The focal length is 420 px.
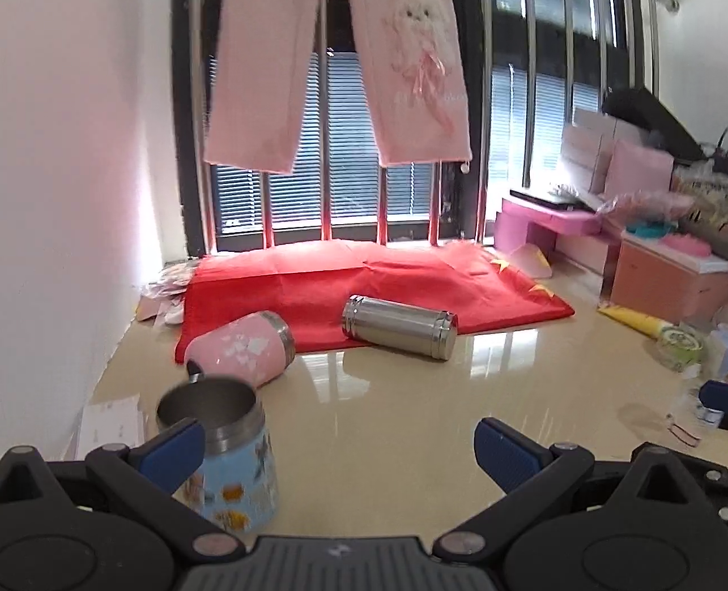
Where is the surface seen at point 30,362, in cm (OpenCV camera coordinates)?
(-33.0, 6.2, 32.1)

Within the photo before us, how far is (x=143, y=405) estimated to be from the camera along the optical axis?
1.485ft

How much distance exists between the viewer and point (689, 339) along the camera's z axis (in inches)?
20.32

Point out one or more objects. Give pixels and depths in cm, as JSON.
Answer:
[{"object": "red cloth", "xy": [399, 285], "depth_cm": 74.0}, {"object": "blue cartoon-printed steel cup", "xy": [229, 449], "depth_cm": 25.4}, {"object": "yellow tube", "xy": [638, 321], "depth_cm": 62.5}, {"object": "pink cup", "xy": [243, 349], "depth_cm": 44.8}, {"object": "beige table", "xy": [399, 420], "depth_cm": 44.2}, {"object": "plain steel cup", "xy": [399, 326], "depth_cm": 55.5}]

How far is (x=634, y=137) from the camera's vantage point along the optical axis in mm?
848

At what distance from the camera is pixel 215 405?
29.4 cm

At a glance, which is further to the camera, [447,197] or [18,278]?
[447,197]

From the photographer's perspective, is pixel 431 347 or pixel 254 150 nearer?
pixel 431 347

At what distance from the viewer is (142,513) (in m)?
0.063

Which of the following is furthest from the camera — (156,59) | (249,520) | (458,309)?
(156,59)

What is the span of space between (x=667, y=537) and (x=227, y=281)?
70.5 cm

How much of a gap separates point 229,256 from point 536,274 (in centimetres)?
65.8

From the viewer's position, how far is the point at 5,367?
10.78 inches

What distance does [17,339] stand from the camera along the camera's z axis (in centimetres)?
30.1

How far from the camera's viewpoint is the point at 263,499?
0.284 meters

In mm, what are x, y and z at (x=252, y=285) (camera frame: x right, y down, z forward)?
(-186, -18, 693)

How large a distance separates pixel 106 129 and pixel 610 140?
1022mm

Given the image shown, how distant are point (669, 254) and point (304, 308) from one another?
0.636 meters
